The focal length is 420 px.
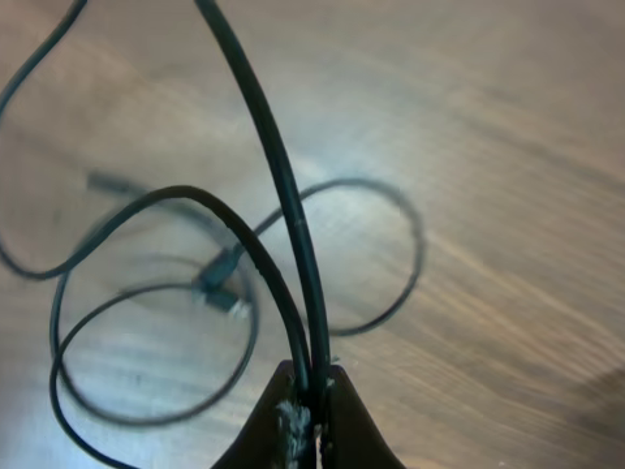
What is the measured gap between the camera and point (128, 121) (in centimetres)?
27.8

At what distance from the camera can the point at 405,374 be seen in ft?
1.065

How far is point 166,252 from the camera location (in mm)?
289

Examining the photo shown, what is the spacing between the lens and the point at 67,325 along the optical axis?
284 millimetres

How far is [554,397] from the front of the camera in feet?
1.139

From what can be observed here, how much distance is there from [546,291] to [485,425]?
0.120m

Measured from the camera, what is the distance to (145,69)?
0.277 meters

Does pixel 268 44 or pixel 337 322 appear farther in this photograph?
pixel 337 322

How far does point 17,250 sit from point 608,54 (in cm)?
45.3

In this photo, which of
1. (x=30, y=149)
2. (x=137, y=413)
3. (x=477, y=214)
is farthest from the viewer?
(x=477, y=214)

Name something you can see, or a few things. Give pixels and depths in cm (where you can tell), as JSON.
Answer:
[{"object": "thin black cable", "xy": [280, 170]}, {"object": "small plug", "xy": [227, 289], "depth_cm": 29.8}]

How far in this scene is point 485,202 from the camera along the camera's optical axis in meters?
0.321

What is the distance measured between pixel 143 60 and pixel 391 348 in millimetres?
266

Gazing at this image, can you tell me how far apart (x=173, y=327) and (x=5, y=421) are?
12.6 centimetres

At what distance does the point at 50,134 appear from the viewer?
27.2cm

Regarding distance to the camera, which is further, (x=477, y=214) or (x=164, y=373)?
(x=477, y=214)

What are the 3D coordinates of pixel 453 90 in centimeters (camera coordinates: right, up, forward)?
(10.4, 10.6, 30.9)

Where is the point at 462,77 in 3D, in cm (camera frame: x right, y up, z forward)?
(11.1, 11.6, 30.9)
